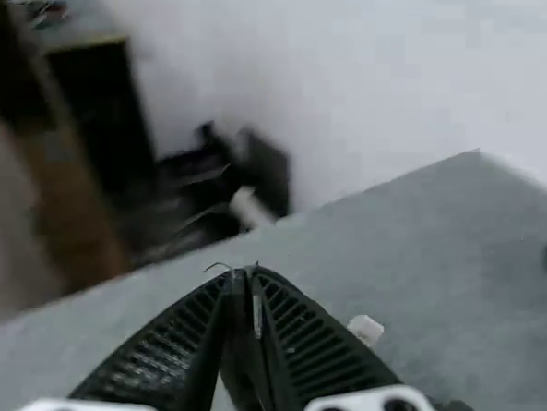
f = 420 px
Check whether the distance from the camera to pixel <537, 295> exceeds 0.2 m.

Yes

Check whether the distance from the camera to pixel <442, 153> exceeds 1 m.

No

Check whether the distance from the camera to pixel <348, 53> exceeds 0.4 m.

Yes

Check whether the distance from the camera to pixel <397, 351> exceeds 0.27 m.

Yes

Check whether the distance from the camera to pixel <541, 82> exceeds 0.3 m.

Yes

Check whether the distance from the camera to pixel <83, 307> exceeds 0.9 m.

No

